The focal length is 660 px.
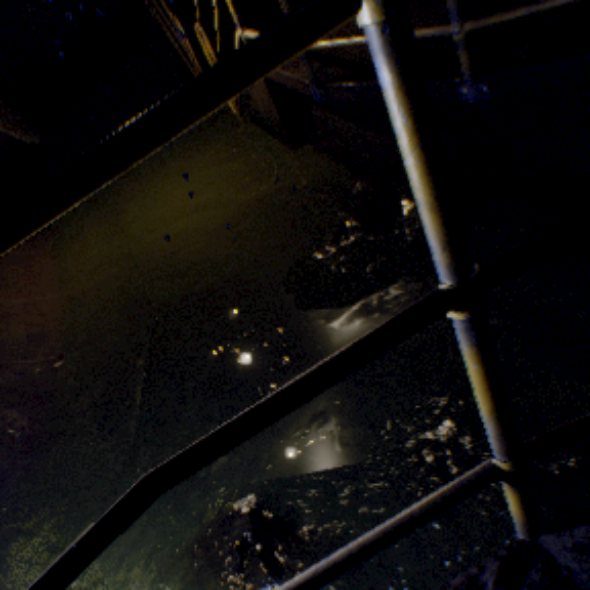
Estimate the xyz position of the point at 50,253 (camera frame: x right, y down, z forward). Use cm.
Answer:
(-264, -45, 693)

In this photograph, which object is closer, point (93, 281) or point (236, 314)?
point (236, 314)

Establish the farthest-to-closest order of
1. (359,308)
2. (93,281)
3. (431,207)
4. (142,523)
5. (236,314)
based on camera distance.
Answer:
(93,281), (236,314), (359,308), (142,523), (431,207)

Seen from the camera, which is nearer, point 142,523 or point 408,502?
point 408,502

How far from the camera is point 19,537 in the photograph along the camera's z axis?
347 cm

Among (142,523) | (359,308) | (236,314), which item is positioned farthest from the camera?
(236,314)

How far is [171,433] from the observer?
4.02m

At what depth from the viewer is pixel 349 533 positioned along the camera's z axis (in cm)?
275

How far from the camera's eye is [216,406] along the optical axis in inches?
160

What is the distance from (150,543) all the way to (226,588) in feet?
2.69

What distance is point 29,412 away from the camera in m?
4.37

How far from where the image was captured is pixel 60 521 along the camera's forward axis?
3.50 meters

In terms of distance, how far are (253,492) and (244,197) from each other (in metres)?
3.85

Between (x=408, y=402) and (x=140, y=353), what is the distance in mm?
2094

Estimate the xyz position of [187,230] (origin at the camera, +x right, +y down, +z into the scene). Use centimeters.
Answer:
(-106, -59, 645)

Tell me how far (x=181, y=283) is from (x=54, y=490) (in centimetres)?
233

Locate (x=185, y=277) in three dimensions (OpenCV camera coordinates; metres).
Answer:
(-0.95, -0.13, 5.68)

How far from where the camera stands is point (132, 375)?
4.50 meters

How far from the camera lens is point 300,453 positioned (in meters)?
3.46

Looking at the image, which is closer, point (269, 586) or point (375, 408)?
point (269, 586)

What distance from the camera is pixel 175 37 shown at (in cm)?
901

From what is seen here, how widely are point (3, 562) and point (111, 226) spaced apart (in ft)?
14.4

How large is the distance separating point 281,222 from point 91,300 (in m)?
1.78
